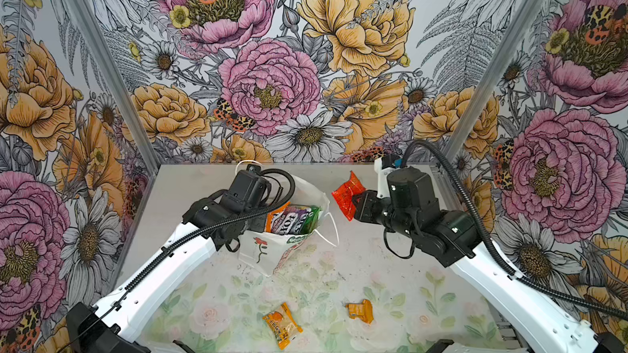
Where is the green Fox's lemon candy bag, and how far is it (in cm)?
(310, 222), 83.4 cm
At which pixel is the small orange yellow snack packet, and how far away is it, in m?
(284, 327), 0.816 m
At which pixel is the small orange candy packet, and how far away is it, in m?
(363, 310), 0.854 m
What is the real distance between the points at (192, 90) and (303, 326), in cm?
81.1
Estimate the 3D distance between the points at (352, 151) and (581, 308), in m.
0.80
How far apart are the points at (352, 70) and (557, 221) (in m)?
0.69
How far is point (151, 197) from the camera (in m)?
1.14
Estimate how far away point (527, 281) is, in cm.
42.4
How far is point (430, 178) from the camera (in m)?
0.50
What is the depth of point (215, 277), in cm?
92.7
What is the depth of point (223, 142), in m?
1.18
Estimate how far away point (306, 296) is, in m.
0.89
